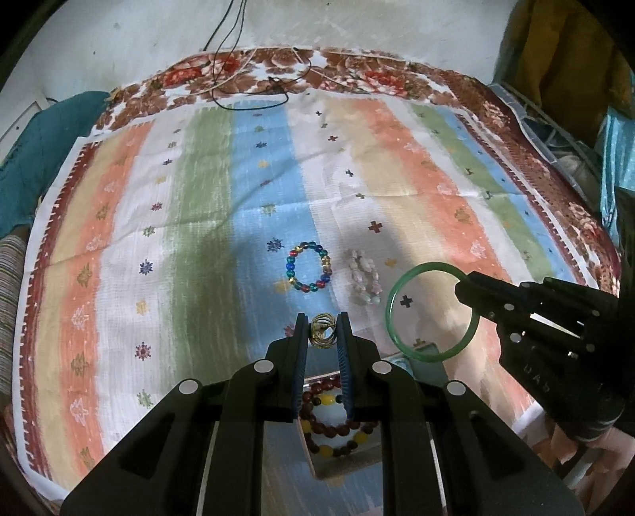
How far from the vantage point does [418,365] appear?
0.225 m

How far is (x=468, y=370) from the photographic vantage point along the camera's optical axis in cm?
24.8

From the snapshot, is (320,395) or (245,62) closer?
(320,395)

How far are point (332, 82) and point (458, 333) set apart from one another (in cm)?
73.7

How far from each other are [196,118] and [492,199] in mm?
716

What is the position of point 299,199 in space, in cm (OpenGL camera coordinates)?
(-3.3, 9.2, -35.5)

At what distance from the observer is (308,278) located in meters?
0.298

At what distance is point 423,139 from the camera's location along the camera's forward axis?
51.4cm

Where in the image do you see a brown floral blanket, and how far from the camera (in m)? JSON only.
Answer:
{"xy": [357, 75], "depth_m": 0.626}

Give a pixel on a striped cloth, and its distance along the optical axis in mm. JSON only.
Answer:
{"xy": [198, 190], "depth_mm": 347}

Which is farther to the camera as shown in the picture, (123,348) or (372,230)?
(372,230)

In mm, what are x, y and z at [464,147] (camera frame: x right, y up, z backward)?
(401, 320, -543)

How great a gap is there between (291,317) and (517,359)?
0.229 m

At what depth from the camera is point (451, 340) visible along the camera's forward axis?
0.882 ft

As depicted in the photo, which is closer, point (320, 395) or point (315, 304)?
point (320, 395)

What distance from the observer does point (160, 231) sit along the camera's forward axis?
0.299 meters

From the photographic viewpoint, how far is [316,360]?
25.1 centimetres

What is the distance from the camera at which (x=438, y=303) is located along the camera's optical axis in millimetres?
295

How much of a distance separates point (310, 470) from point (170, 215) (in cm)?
37.6
